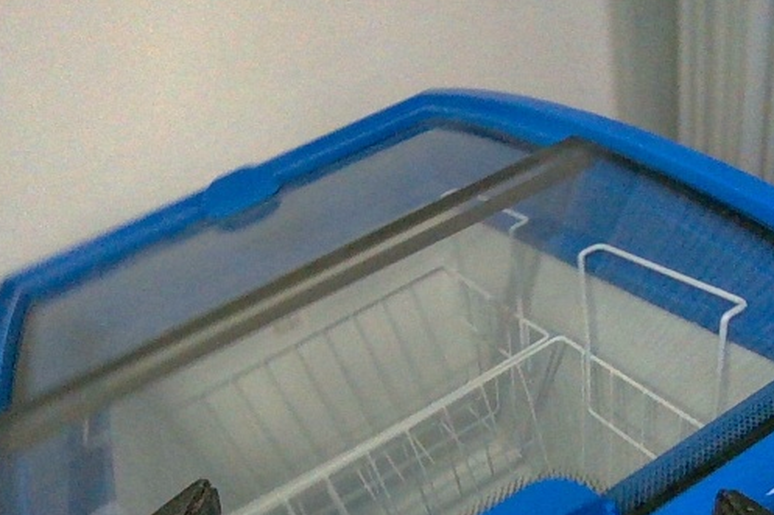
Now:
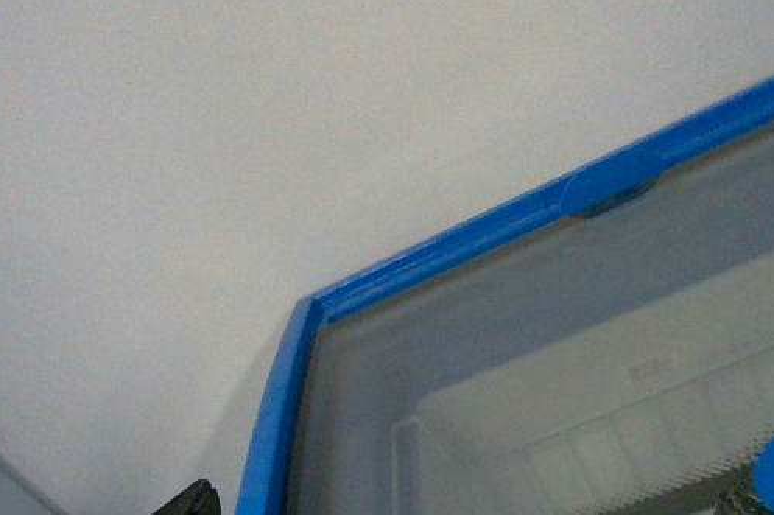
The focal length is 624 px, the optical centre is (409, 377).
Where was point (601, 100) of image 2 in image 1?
[234, 135]
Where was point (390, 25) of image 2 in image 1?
[57, 65]
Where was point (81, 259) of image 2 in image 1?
out of view
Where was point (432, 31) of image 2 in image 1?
[94, 74]
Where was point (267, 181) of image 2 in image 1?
out of view
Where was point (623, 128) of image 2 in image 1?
[253, 156]
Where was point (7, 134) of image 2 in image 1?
out of view
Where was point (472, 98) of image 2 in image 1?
[133, 126]
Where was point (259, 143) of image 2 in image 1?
out of view
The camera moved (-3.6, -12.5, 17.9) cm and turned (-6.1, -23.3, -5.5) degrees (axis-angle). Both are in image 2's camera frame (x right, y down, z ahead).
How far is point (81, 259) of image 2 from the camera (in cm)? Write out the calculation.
Same point in image 1: out of view, so can't triangulate
Depth ≈ 51.0 cm
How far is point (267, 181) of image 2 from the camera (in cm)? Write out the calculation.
Same point in image 1: out of view, so can't triangulate
Depth ≈ 49.4 cm
